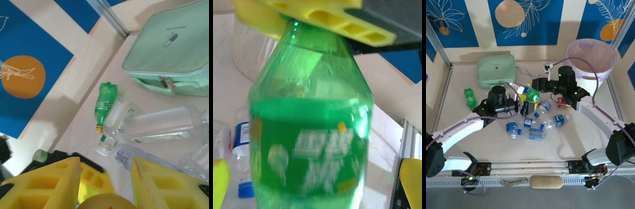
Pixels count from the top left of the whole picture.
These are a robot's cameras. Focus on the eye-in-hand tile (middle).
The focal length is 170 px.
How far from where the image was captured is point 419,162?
8.4cm

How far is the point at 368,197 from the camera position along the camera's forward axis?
37.4cm

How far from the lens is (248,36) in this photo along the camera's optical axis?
34.8cm

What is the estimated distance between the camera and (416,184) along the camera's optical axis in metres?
0.083

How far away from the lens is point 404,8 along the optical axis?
0.191 ft

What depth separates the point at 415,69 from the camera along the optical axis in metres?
0.584

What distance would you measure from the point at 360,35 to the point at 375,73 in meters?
0.630

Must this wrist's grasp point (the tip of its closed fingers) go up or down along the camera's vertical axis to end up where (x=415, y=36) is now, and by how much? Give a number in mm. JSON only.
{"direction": "up", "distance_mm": 60}

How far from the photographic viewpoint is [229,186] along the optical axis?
259 millimetres

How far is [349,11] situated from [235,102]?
0.363 m

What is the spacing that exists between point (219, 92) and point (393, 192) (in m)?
0.466

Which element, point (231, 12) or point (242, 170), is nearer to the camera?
point (242, 170)

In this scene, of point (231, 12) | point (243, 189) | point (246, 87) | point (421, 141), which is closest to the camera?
point (243, 189)

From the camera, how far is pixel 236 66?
421 mm

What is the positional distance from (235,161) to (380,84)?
570mm

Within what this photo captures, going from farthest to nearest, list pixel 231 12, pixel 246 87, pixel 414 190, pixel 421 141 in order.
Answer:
pixel 421 141
pixel 231 12
pixel 246 87
pixel 414 190

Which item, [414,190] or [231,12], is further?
[231,12]

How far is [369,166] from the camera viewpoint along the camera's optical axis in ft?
1.419

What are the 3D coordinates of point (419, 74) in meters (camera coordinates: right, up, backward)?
(0.343, 0.102, -0.585)

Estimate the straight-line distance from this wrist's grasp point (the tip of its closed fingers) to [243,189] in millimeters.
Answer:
202

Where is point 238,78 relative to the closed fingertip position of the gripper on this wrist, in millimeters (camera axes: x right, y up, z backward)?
(-189, 98, -311)

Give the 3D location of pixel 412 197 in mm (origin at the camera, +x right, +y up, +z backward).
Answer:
(47, -47, -86)

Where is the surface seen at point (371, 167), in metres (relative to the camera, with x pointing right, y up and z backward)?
(0.136, -0.158, -0.434)

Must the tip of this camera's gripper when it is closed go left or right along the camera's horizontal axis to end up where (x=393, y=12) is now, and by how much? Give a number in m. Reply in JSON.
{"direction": "right", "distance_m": 0.026}

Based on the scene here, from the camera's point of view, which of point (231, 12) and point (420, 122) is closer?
point (231, 12)

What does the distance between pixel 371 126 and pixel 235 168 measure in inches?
16.19

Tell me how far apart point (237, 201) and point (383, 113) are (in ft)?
1.747
